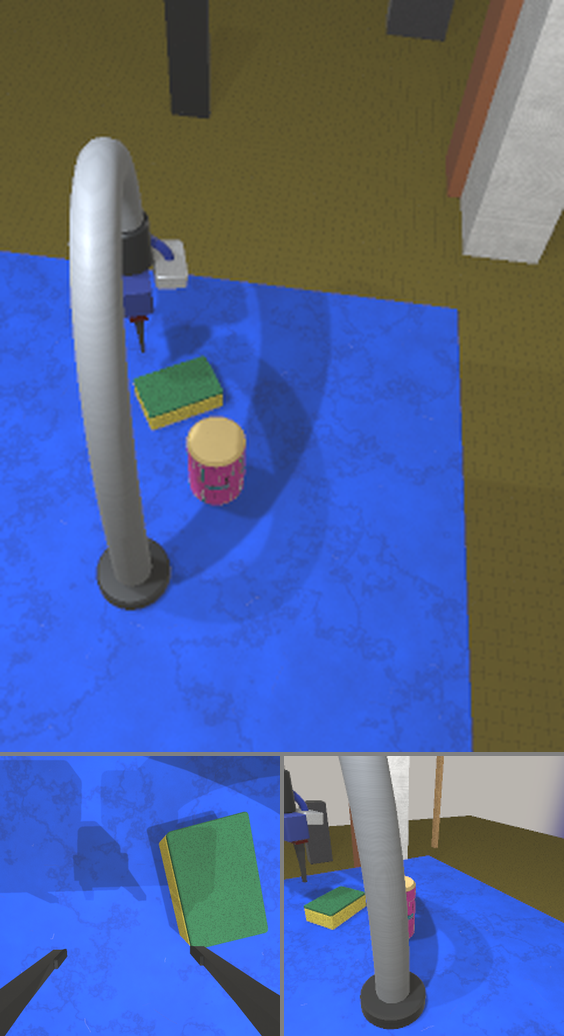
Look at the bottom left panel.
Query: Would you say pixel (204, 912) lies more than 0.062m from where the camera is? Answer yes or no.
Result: Yes.
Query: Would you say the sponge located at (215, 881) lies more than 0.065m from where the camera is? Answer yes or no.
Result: Yes.
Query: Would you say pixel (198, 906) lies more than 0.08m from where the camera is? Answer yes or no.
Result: Yes.
